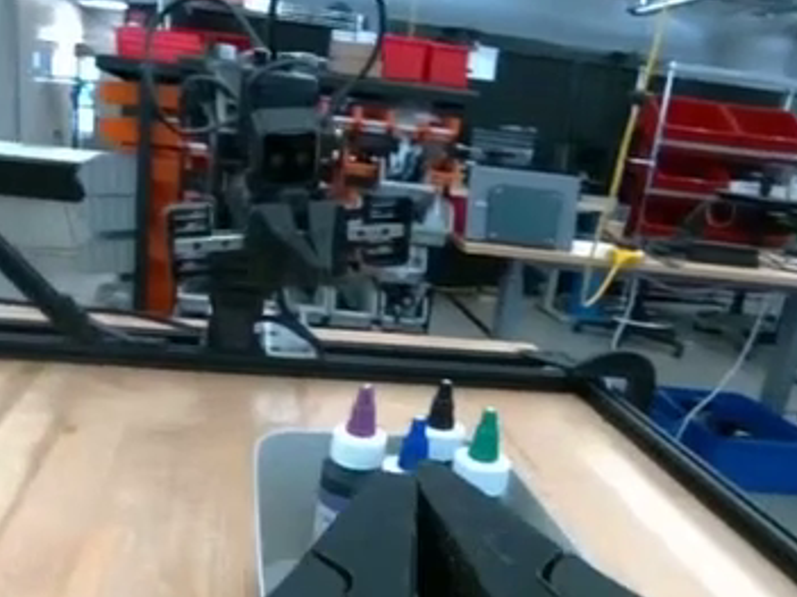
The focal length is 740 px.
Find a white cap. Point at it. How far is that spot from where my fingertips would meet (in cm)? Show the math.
Where the fingertips would meet: pixel (410, 487), depth ≈ 10.9 cm
White cap: pixel (359, 452), depth ≈ 36.0 cm
Ahead = object depth − fingertip depth = 36.0 − 10.9 = 25.1 cm
Right of the fingertips ≈ -0.1 cm
Down from the fingertips ≈ 2.6 cm
Distance = √(ahead² + right² + down²) = √(25.1² + (-0.1)² + 2.6²) = 25.2 cm
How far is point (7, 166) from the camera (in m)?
3.365
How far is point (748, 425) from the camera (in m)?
2.719
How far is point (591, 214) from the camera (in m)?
2.604
